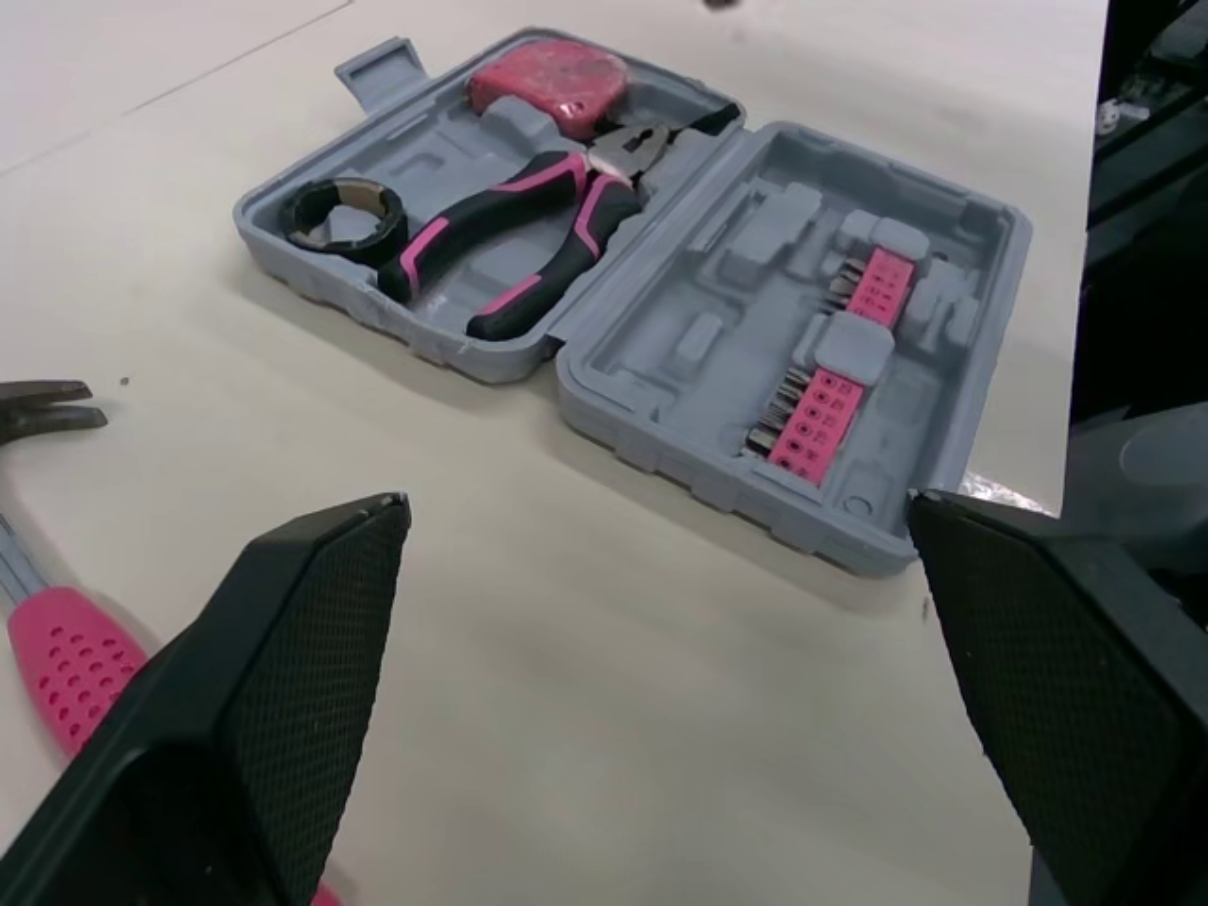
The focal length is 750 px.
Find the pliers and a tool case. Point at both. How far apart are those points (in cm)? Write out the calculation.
Pliers: at (31, 414), depth: about 21.5 cm
Tool case: at (672, 340), depth: about 24.3 cm
Offset across the image: about 19.0 cm
Depth offset = 24.3 - 21.5 = 2.8 cm
Distance = sqrt(offset across the image^2 + depth offset^2) = sqrt(19.0^2 + 2.8^2) = 19.2 cm
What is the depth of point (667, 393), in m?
0.229
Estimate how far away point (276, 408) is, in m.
0.224
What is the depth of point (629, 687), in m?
0.182
